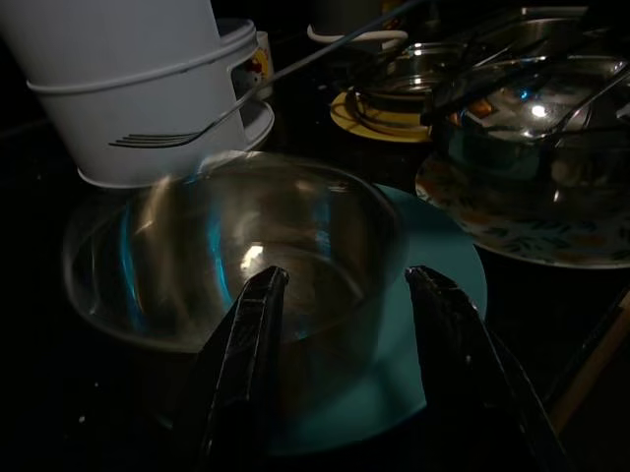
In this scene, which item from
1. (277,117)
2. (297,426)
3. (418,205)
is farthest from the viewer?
(277,117)

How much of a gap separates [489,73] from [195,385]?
0.309 m

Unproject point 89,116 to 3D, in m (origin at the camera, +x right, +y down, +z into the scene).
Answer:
(-0.206, -0.106, 0.357)

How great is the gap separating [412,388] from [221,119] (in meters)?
0.317

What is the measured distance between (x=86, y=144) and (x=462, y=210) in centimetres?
34.7

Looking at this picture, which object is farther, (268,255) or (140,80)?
(140,80)

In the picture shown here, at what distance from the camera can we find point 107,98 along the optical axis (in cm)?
34.5

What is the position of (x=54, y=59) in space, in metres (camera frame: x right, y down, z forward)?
(-0.217, -0.144, 0.327)

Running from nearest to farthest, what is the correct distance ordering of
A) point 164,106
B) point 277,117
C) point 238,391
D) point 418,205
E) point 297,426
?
point 238,391 → point 297,426 → point 418,205 → point 164,106 → point 277,117

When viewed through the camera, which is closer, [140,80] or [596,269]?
[596,269]

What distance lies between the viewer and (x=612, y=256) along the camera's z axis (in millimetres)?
229

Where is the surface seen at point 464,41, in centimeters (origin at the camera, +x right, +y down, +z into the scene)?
(17.7, -23.1, 47.5)

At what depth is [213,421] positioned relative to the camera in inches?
2.43

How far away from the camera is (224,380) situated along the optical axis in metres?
0.067

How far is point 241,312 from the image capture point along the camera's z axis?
83mm

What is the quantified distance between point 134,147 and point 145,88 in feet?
0.193

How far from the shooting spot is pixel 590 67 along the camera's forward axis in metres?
0.297

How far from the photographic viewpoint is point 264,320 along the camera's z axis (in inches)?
3.21

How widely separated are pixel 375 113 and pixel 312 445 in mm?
343

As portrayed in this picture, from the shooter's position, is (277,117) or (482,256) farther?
(277,117)

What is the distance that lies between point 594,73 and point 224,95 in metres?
0.313

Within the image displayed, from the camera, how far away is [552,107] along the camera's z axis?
0.289 meters

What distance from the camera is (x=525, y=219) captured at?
0.272 meters
